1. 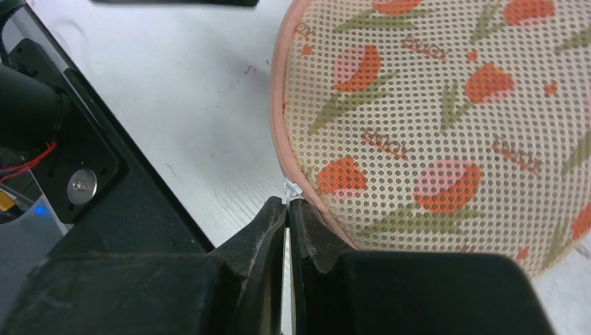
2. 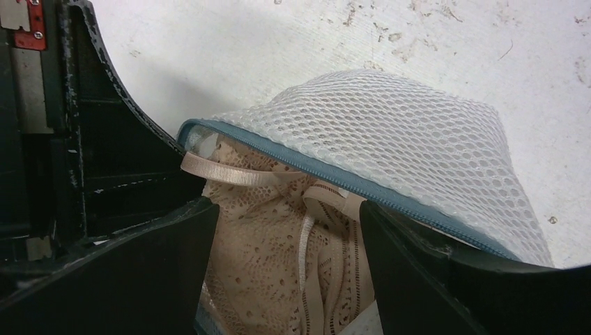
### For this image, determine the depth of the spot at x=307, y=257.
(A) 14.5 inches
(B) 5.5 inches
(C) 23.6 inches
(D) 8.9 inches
B

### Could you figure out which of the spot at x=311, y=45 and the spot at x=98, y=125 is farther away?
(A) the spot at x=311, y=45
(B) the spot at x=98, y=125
A

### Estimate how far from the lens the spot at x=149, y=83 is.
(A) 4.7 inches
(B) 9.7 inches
B

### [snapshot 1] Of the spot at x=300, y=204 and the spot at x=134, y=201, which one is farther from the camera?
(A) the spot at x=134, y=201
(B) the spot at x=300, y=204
A

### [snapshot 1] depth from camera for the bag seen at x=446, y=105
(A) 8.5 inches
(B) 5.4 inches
B

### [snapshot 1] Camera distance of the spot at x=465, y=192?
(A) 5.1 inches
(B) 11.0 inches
A

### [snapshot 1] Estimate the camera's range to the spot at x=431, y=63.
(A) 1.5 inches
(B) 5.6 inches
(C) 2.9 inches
B

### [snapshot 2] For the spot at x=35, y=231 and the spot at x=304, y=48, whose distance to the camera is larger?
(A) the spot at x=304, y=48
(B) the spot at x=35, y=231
A

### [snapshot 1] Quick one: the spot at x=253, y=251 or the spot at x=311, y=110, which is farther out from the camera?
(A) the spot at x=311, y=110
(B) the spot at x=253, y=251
A

